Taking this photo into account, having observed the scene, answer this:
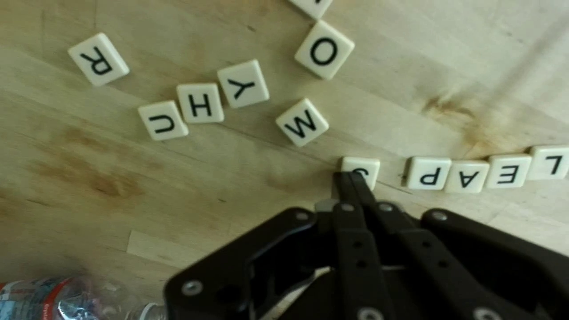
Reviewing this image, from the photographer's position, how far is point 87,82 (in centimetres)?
15.3

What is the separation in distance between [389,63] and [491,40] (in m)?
0.040

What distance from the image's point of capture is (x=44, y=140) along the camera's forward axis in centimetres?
17.2

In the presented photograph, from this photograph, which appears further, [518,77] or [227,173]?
[227,173]

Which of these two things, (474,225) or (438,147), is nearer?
(474,225)

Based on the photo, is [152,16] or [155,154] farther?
[155,154]

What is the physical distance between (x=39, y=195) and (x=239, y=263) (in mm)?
168

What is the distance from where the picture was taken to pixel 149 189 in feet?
0.614

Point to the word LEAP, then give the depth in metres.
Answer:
(496,174), 0.163 metres

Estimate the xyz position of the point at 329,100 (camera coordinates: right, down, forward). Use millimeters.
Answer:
(20, -28, 151)

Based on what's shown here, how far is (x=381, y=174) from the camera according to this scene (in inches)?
6.80

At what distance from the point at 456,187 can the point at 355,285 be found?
118 millimetres

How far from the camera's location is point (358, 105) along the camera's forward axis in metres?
0.152

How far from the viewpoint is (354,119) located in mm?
156

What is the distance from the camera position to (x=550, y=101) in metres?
0.146

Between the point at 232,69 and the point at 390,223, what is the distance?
0.090 metres

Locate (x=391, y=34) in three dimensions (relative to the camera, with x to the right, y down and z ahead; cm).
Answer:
(4.3, -5.2, 13.4)

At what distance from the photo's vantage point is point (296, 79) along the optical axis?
0.481ft
